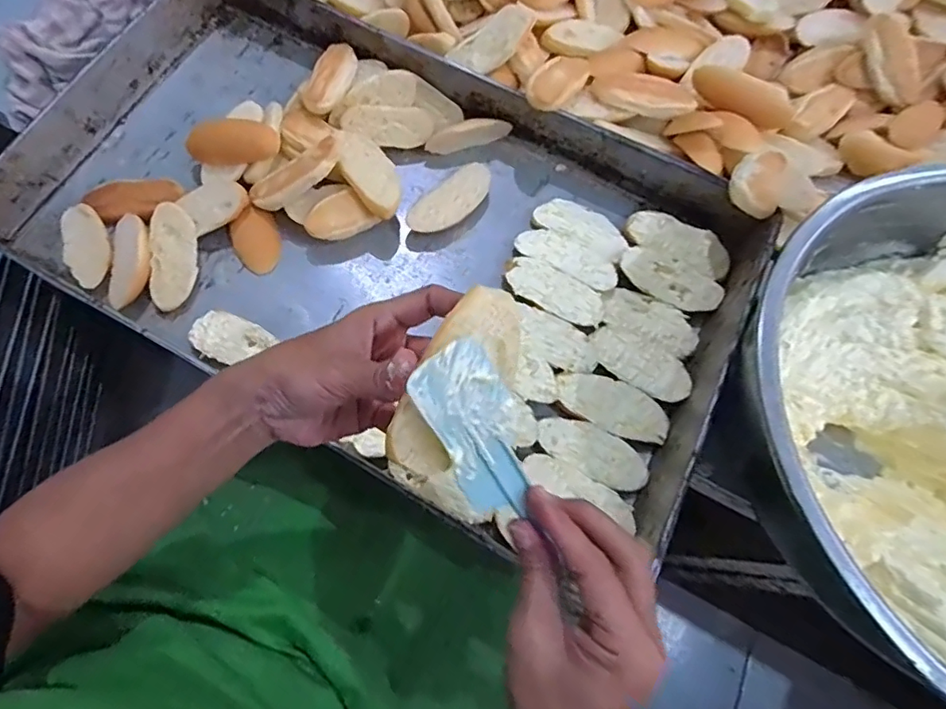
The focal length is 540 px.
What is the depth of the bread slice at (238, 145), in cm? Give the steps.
Endpoints: (185, 142), (280, 142)
Physical span ≈ 8.9 cm
Apparent span = 280 - 185 = 95 px
Distance = focal length × physical span / apparent span = 540 × 8.9 / 95 = 50.6 cm
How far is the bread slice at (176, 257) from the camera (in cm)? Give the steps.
Endpoints: (173, 202), (173, 311)
Physical span ≈ 9.9 cm
Apparent span = 311 - 202 = 109 px
Distance = focal length × physical span / apparent span = 540 × 9.9 / 109 = 49.0 cm
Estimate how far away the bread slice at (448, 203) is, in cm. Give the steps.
Endpoints: (411, 231), (490, 171)
Physical span ≈ 9.4 cm
Apparent span = √((490 - 411)² + (231 - 171)²) = 99 px
Distance = focal length × physical span / apparent span = 540 × 9.4 / 99 = 51.3 cm
